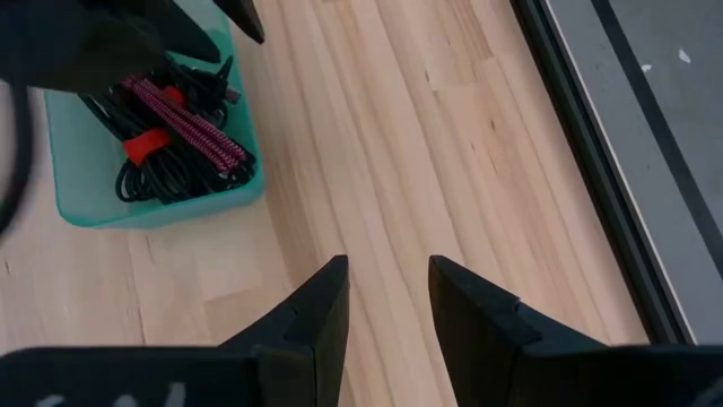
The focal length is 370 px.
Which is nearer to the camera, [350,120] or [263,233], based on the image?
[263,233]

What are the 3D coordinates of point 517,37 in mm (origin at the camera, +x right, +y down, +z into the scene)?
(155, -164, 353)

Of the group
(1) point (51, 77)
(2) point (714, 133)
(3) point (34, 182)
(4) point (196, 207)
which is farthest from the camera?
(2) point (714, 133)

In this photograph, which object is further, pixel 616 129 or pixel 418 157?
pixel 616 129

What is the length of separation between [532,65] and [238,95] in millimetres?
274

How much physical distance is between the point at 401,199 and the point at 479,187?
71 mm

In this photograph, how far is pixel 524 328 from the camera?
0.208 ft

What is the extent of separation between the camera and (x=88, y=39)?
0.419 ft

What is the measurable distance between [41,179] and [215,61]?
0.179 m

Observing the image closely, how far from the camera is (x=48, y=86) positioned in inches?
5.50

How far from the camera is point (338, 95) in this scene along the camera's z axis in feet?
1.065

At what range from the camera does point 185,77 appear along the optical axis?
0.891ft

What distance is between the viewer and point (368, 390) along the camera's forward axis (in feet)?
0.910

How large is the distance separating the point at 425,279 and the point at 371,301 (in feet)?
0.157

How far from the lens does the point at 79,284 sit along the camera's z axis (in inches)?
10.83

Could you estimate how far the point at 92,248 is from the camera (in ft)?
0.922

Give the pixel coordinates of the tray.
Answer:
(147, 209)

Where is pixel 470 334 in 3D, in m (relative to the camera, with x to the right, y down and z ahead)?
(0.024, 0.027, 0.078)
